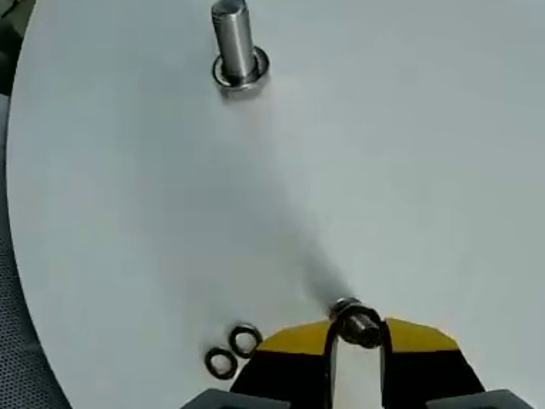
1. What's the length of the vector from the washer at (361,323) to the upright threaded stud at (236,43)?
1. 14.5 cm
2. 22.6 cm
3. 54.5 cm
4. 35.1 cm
1.
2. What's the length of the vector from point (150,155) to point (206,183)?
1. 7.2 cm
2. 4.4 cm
2.
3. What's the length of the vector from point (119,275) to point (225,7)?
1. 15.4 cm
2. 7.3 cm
1.
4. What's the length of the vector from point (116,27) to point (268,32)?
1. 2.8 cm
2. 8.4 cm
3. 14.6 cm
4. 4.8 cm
3.
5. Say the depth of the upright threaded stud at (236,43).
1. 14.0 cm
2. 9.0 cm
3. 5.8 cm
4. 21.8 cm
1.
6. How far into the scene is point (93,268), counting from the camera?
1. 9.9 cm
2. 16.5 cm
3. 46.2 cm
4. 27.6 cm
2.
